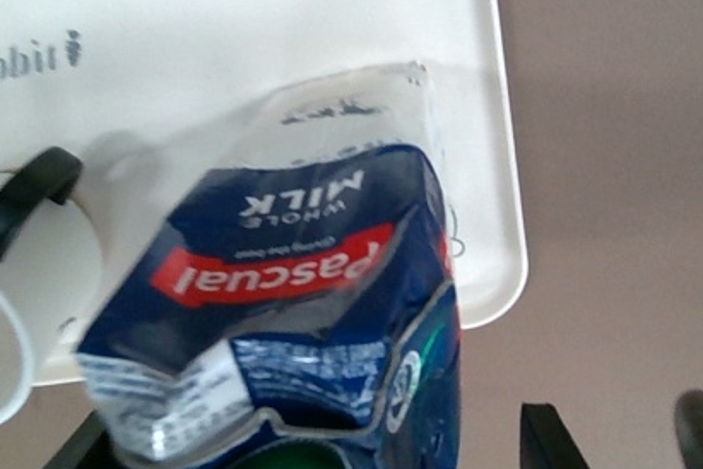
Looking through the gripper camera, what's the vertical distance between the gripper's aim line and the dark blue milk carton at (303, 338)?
Looks like 1.5 inches up.

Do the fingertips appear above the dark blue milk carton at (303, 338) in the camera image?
No.

